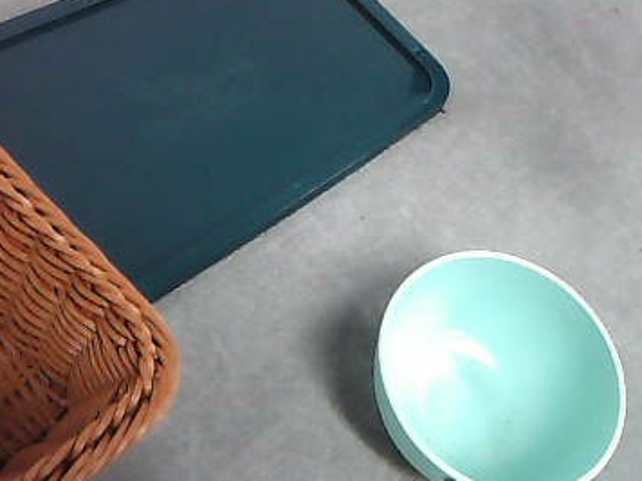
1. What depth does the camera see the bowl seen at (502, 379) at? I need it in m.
about 0.41 meters
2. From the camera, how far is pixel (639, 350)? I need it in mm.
about 445 millimeters
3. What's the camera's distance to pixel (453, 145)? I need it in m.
about 0.49 meters
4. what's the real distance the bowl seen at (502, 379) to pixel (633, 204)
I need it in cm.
about 17 centimeters
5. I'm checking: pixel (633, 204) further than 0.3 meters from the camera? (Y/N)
Y
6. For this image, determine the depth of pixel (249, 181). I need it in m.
about 0.43 meters
